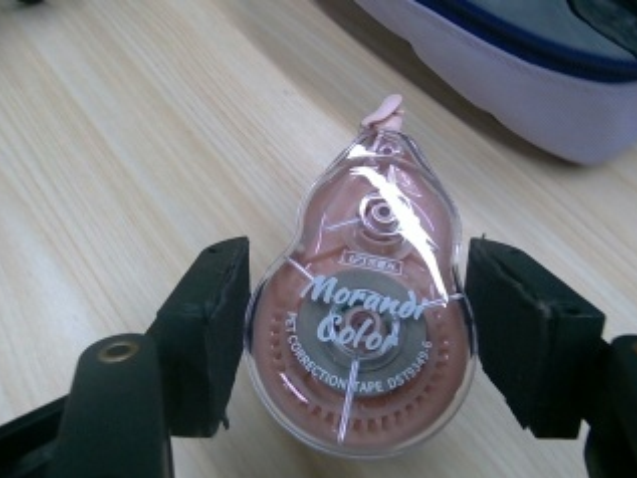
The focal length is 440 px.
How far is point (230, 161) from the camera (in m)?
0.160
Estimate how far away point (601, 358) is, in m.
0.066
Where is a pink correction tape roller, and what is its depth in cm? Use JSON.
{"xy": [360, 348], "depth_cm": 7.8}
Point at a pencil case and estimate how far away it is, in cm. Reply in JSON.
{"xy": [579, 69], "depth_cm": 13.0}
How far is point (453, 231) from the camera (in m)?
0.096
